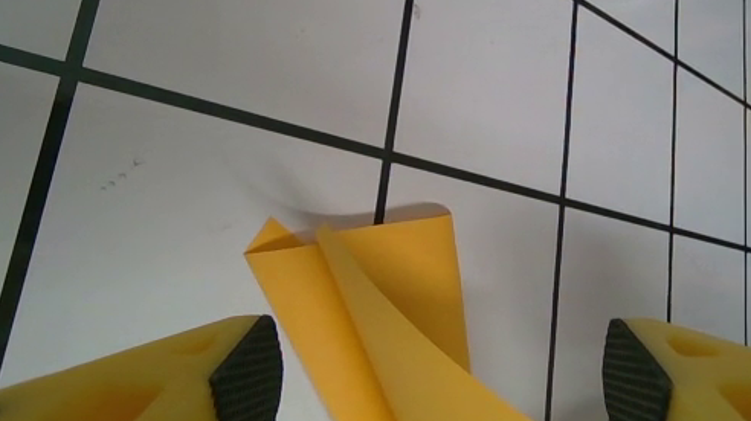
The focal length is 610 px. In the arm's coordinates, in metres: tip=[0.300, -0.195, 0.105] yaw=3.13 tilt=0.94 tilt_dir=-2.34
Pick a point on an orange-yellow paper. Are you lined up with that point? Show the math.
Orange-yellow paper: pixel (367, 302)
Where the gripper would land, going straight down: (199, 292)
Gap right in the image ≈ 0.044 m
Gap up in the image ≈ -0.005 m
Image right, in the arm's axes = (cos(yaw), sin(yaw)) = (cos(3.13), sin(3.13)) = (-1.000, 0.012)
Image up, in the arm's axes = (-sin(yaw), cos(yaw)) = (-0.012, -1.000)
Move = gap right * image right + gap up * image up = 0.044 * (-1.000, 0.012) + (-0.005) * (-0.012, -1.000) = (-0.044, 0.006) m
Target = tip + move = (0.300, -0.195) + (-0.044, 0.006) = (0.256, -0.189) m
Length of the move = sqrt((-0.044)^2 + 0.006^2) = 0.044 m
Lined up (within 0.02 m)? 0.044 >= 0.02, so no
